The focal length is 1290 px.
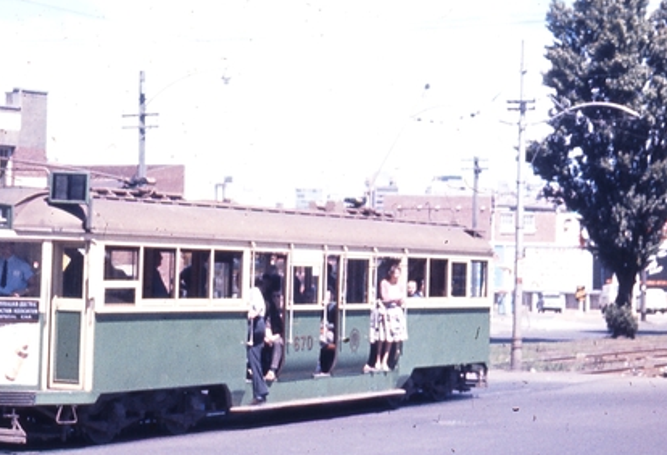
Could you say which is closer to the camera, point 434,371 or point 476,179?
point 434,371

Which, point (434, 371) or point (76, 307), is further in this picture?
point (434, 371)

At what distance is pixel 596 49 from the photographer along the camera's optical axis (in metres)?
41.3

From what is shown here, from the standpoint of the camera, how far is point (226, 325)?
17.5 m

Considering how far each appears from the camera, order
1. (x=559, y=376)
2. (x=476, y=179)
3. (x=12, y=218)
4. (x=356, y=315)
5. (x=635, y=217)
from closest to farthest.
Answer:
1. (x=12, y=218)
2. (x=356, y=315)
3. (x=559, y=376)
4. (x=635, y=217)
5. (x=476, y=179)

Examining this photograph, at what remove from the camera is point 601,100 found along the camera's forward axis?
4190 cm

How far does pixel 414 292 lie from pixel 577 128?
2159 cm

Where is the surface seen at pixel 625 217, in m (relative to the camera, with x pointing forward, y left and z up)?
(41.30, -9.38, 0.34)

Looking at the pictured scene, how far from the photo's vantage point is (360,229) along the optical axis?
20437mm

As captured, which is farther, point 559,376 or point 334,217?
point 559,376

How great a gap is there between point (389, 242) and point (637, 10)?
24.1 meters

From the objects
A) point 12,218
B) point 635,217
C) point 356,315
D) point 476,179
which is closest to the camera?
point 12,218

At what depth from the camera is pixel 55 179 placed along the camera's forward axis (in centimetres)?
1563

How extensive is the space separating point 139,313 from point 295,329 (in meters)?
3.06

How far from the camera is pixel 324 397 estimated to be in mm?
19275

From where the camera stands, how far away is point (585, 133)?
136 feet

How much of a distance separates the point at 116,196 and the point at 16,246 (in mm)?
1588

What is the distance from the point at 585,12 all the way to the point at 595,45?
141 centimetres

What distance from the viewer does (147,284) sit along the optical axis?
16.5 metres

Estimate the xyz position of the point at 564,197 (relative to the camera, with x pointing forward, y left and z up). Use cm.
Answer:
(4264, -765, 99)

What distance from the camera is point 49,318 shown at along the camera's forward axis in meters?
15.5

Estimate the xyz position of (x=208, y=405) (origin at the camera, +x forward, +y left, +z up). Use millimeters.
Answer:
(17840, 1710, -2440)

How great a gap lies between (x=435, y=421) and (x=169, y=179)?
4488cm
